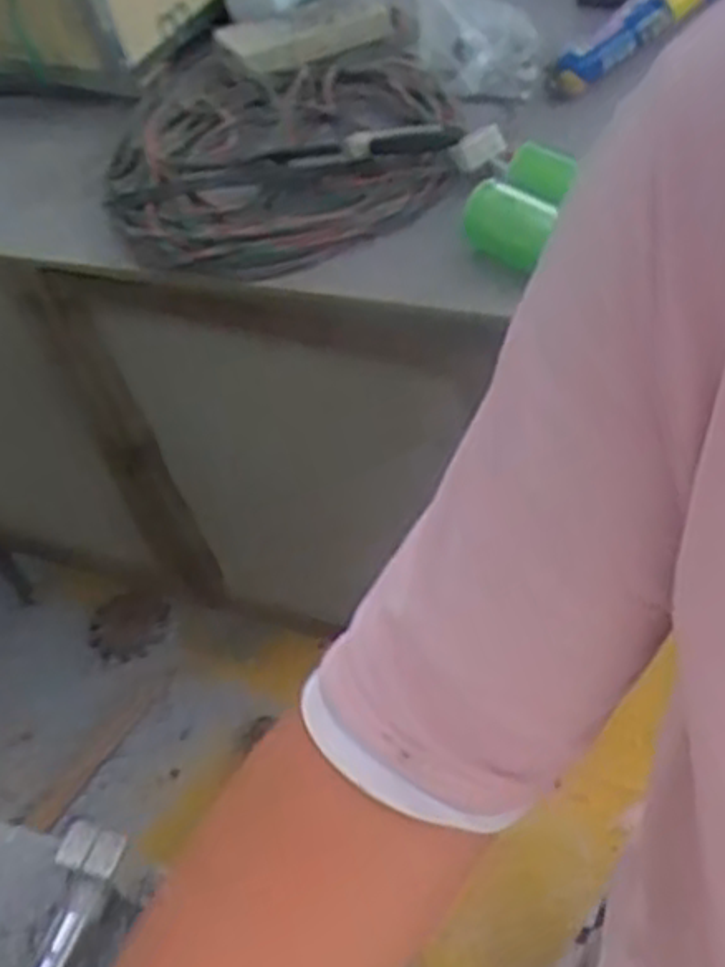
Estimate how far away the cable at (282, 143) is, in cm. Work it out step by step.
Edge pixels: (103, 179), (456, 170)
Physical size ≈ 33.7 cm
Size in the image = √((456 - 103)² + (179 - 170)²) = 353 px
Focal length ≈ 1020 px
Distance = focal length · physical size / size in the image = 1020 · 33.7 / 353 = 97.4 cm
